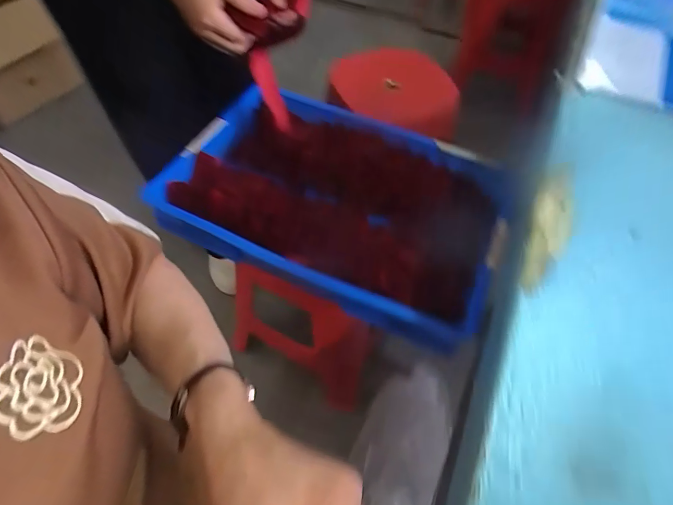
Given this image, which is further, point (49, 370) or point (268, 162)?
point (268, 162)

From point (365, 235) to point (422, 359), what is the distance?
17.79 inches

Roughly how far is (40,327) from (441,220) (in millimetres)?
606

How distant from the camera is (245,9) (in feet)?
1.69

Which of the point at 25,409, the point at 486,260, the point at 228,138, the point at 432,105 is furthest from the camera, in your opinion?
the point at 432,105

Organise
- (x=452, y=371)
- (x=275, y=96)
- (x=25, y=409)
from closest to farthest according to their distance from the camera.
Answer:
1. (x=25, y=409)
2. (x=275, y=96)
3. (x=452, y=371)

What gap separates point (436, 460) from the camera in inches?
33.93

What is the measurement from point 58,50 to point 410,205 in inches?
59.86

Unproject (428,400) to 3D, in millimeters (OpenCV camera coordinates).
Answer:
(209, 335, 908)

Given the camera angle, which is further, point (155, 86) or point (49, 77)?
point (49, 77)

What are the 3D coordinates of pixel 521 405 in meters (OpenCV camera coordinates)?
(0.144, 0.119, 0.312)

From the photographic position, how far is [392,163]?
74.4 cm

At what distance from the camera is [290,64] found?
3.184ft

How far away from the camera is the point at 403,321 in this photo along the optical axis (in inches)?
21.64

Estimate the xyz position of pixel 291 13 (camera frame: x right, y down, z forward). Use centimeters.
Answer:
(-6.0, -32.2, 54.2)

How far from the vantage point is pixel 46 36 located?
1.46 metres

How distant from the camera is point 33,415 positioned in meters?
0.19

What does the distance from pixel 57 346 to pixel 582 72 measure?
2.406 feet

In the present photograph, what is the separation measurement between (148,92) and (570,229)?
47.30 inches

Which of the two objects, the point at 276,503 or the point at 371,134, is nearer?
the point at 276,503

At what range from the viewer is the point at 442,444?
0.87 meters

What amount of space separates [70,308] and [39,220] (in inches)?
1.95

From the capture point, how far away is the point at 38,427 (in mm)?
193
